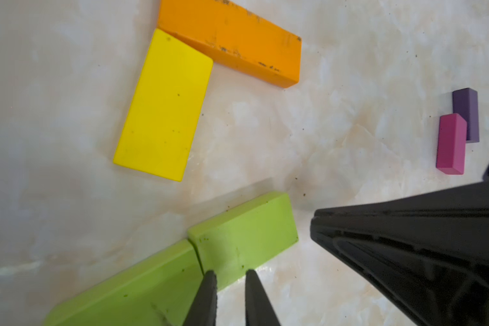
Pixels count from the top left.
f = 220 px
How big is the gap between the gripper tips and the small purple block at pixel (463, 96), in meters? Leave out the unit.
0.350
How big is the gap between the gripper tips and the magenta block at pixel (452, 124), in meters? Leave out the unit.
0.300
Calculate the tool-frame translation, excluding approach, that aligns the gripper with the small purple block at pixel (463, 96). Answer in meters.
right: 0.282, then up: 0.035
